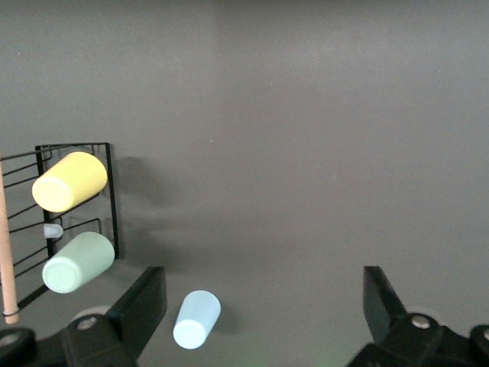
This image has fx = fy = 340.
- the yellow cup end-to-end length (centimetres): 12.1
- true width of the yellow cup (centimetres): 7.0
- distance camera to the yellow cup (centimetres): 50.6
